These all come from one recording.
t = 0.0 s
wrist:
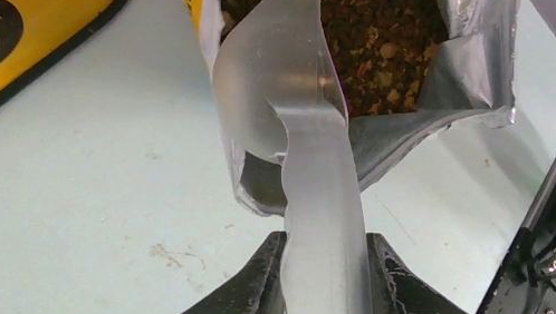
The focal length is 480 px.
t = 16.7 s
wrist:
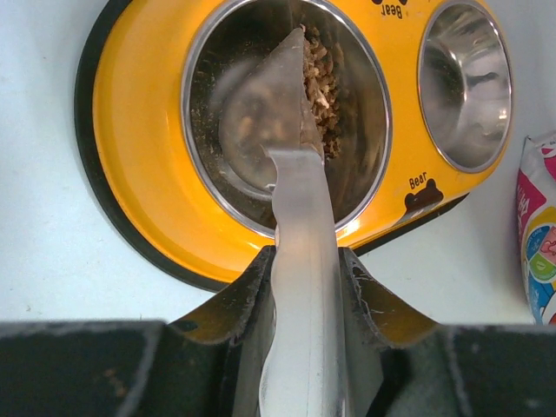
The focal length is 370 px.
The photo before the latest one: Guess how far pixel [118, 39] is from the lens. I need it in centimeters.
39.0 cm

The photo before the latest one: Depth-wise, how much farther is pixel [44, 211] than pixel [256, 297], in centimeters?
24.2 cm

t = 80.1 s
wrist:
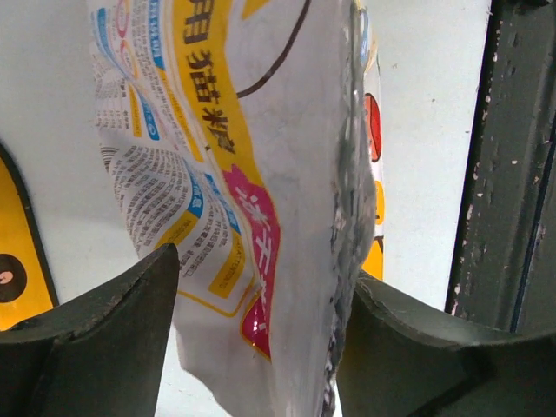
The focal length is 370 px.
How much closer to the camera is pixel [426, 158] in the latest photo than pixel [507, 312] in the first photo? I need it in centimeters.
12.9 cm

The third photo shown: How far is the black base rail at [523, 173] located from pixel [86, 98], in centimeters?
40.6 cm

